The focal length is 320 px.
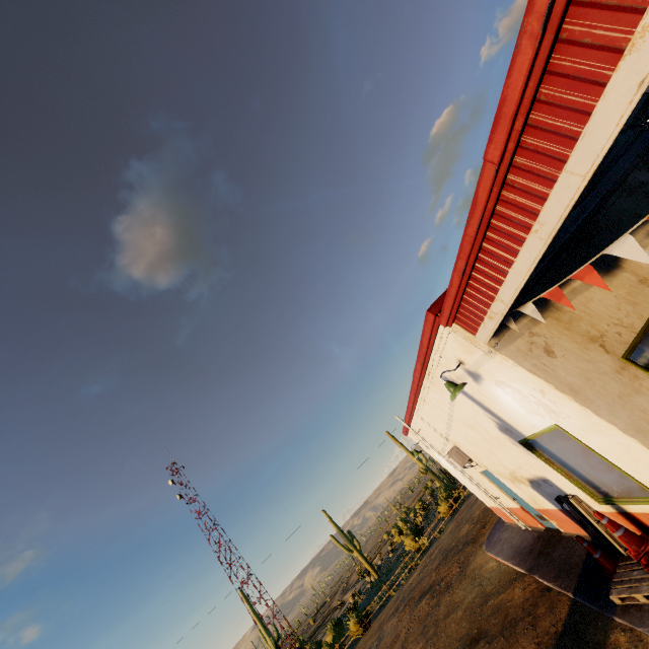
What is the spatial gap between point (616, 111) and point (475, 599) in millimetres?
13484

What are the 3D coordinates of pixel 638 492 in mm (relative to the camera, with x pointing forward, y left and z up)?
(4941, -4779, -2556)

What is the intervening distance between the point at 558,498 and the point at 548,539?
3225 millimetres

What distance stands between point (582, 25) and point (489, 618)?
488 inches

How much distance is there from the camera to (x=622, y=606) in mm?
5395

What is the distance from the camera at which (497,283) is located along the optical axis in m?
3.96

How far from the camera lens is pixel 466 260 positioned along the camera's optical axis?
12.8ft

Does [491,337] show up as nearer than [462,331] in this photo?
Yes

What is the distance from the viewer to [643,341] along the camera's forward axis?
4734 millimetres

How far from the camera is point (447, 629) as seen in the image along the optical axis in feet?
34.7

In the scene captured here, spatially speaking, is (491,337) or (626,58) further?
(491,337)

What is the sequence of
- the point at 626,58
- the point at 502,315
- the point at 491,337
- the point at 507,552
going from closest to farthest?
the point at 626,58
the point at 502,315
the point at 491,337
the point at 507,552

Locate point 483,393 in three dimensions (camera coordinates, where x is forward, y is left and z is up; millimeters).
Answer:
(6301, -3081, -1349)

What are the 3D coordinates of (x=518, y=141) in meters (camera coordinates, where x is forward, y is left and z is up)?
(2.61, -1.56, 1.47)

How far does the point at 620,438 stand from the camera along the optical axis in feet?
14.1

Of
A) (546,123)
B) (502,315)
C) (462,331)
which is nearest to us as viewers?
(546,123)

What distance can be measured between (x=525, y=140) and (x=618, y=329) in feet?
12.7

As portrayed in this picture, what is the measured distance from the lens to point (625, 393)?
4.40 meters

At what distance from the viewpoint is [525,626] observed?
721cm

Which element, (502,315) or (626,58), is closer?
(626,58)

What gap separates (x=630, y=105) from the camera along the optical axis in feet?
6.61

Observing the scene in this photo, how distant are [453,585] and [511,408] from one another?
449 inches

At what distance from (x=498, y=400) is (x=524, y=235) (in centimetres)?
382
